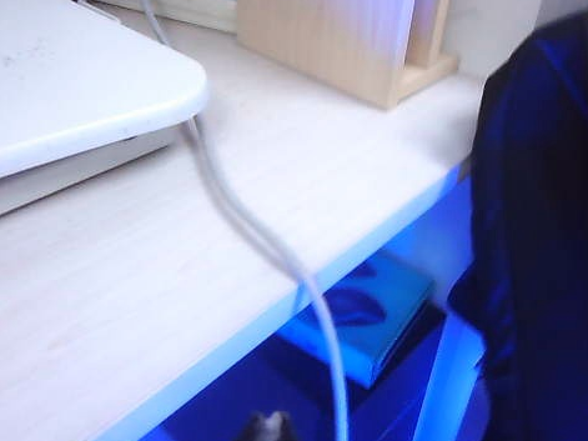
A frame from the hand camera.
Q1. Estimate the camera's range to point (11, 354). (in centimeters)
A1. About 28.7 cm.

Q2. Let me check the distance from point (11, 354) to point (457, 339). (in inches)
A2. About 22.6 in.

